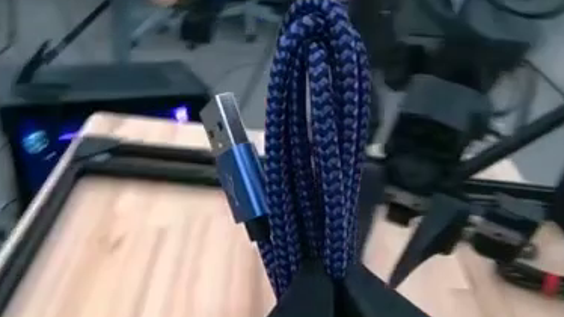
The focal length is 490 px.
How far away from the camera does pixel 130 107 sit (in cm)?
127.7

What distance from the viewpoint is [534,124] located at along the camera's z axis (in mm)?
675

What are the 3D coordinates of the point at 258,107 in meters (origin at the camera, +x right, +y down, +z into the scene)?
(-0.135, -0.287, 2.875)

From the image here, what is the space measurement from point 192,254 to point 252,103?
93.32 inches

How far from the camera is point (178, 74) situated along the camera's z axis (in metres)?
1.436

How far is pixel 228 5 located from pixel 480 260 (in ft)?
11.952

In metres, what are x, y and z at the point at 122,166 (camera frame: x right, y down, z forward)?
(-0.228, 0.013, 0.705)

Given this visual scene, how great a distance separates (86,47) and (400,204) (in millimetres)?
3115

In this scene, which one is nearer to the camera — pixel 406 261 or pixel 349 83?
pixel 349 83

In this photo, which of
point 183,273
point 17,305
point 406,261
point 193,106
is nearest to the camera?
point 406,261

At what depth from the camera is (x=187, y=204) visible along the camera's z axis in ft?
2.207

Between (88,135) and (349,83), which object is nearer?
(349,83)

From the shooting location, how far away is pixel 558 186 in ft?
2.412

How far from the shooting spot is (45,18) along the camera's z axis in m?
3.165

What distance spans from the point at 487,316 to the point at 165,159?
494 millimetres

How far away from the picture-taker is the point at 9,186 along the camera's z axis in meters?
1.999

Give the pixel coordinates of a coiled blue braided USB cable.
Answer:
[315, 138]

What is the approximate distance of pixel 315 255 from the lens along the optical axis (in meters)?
0.106
